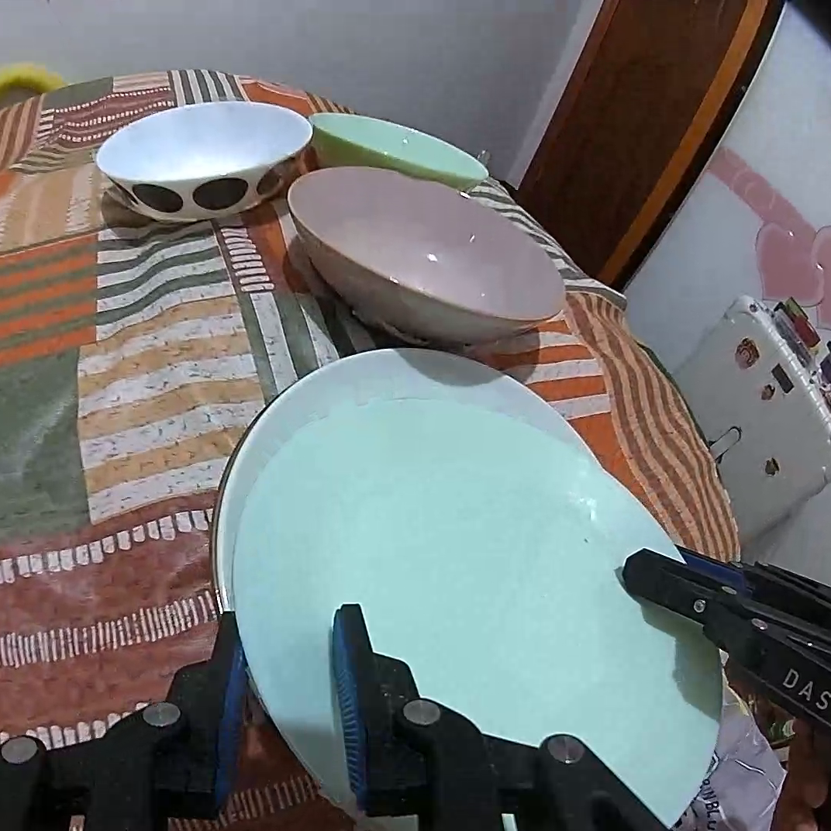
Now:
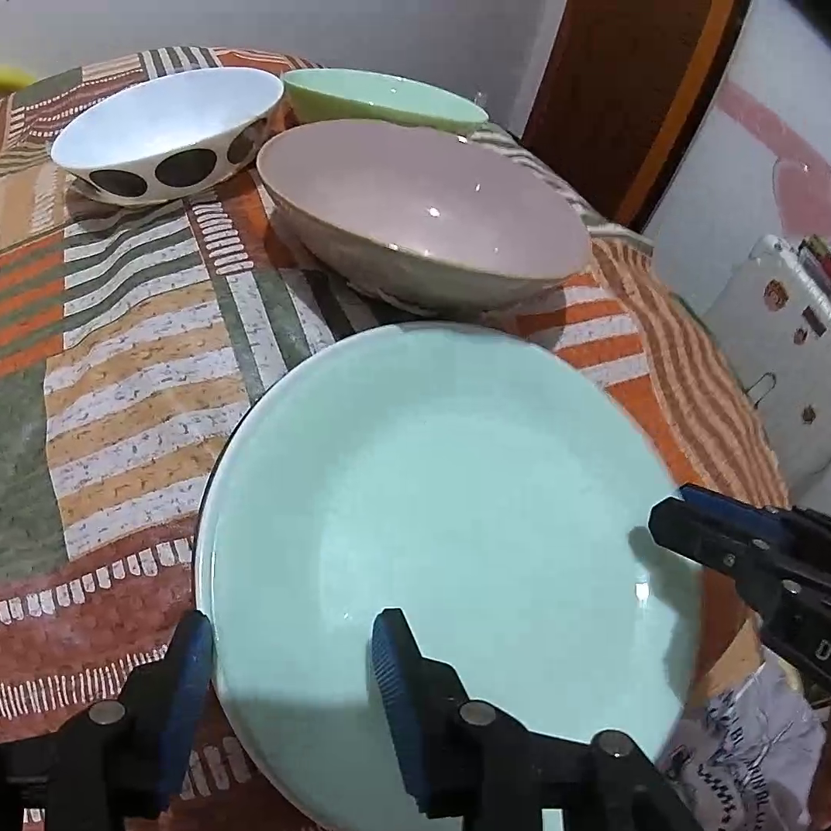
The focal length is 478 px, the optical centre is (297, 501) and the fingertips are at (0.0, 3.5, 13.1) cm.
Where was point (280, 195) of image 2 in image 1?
[306, 227]
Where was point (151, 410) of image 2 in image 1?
[178, 400]
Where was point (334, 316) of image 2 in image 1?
[340, 338]
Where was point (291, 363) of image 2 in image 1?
[302, 372]
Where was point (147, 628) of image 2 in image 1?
[161, 585]
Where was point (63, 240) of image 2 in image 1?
[97, 243]
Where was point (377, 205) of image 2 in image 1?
[385, 245]
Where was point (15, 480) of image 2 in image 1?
[44, 448]
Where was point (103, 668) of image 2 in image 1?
[115, 621]
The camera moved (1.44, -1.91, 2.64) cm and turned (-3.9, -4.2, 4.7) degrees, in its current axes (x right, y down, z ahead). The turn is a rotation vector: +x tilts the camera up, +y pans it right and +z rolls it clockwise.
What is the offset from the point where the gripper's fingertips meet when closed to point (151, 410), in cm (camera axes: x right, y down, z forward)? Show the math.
Same point in image 1: (178, 400)
Lens distortion: small
With the camera's turn undone = (178, 400) rotated by (3.9, 4.2, -4.7) degrees = (204, 376)
Shift in x = 204 - 151 = 53 px
Pixels from centre = 204 - 297 = -93 px
Depth = (focal length * move right - pixels from centre * move ahead) / shift = (478 * 1.44 - (-93) * 2.64) / 53 = (688.32 - (-245.52)) / 53 = 933.84 / 53 = 17.6 cm
Right of the camera: about -5.6 cm
Down from the camera: about -3.5 cm
Offset = (right, down, depth) - fingertips = (-5.6, -3.5, 17.6) - (0.0, 3.5, 13.1) = (-5.6, -7.0, 4.5) cm
Would the fingertips close on that exact spot? no
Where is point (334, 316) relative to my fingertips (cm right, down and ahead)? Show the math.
Same point in image 1: (340, 338)
Lens distortion: small
With the camera's turn undone = (340, 338) rotated by (3.9, 4.2, -4.7) degrees = (362, 295)
Shift in x = 362 - 334 = 28 px
Pixels from centre = 362 - 297 = 65 px
Depth = (focal length * move right - pixels from centre * move ahead) / shift = (478 * 1.44 - 65 * 2.64) / 28 = (688.32 - 171.6) / 28 = 516.72 / 28 = 18.5 cm
Right of the camera: about 1.5 cm
Down from the camera: about -7.5 cm
Offset = (right, down, depth) - fingertips = (1.5, -7.5, 18.5) - (0.0, 3.5, 13.1) = (1.5, -11.0, 5.4) cm
Would the fingertips close on that exact spot? no
